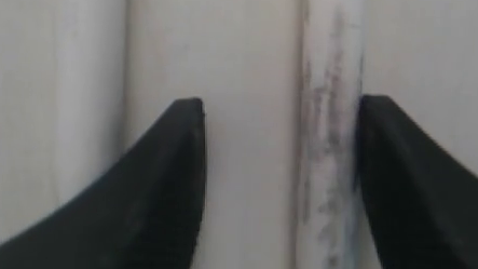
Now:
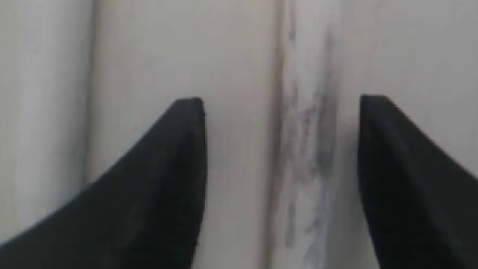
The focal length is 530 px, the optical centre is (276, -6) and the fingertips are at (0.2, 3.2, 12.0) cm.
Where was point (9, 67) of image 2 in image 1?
[47, 54]
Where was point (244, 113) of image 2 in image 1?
[268, 95]
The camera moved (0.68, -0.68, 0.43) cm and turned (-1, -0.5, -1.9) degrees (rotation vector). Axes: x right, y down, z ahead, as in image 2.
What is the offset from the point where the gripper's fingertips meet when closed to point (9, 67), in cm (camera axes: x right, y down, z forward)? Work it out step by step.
In image 1: (47, 54)
Lens distortion: small
Without the rotation = (47, 54) rotated by (1, 0.5, 1.9) degrees = (51, 37)
Disparity in x = 51 - 9 = 42 px
Pixels from centre = 51 - 276 = -225 px
Depth = (focal length × move right - pixels from centre × move ahead) / disparity = (530 × 0.68 - (-225) × 0.43) / 42 = (360.4 - (-96.75)) / 42 = 457.15 / 42 = 10.9 cm
Right of the camera = (x - centre x) × depth / focal length = (9 - 276) × 10.9 / 530 = -5.5 cm
Down from the camera = (y - centre y) × depth / focal length = (67 - (-6)) × 10.9 / 530 = 1.5 cm
From the fingertips = (right, down, depth) - fingertips = (-5.5, 1.5, 10.9) - (0.2, 3.2, 12.0) = (-5.7, -1.7, -1.1) cm
If I closed now, would that point be between the fingertips? no
